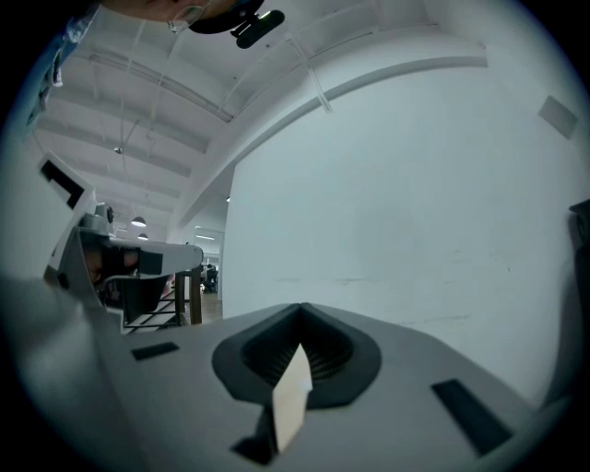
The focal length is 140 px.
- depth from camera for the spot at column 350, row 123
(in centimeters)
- 59.4cm.
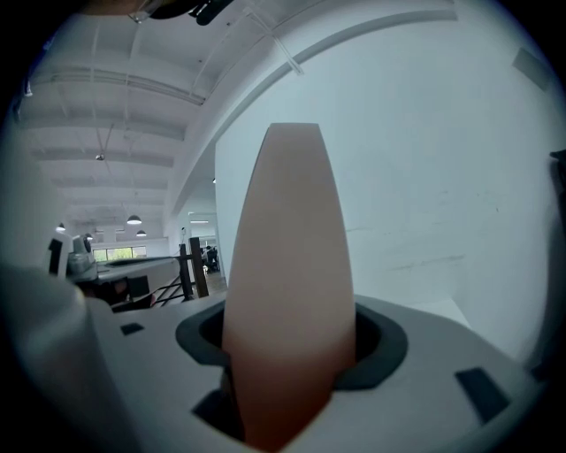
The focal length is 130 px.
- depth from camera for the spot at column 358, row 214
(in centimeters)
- 43.7cm.
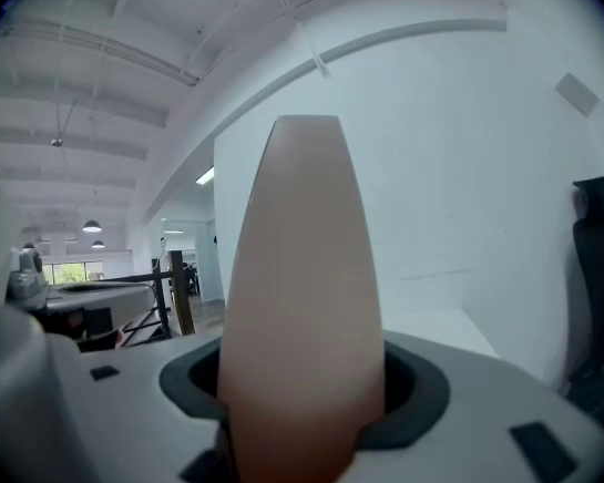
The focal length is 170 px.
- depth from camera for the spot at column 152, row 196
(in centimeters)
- 223.6cm.
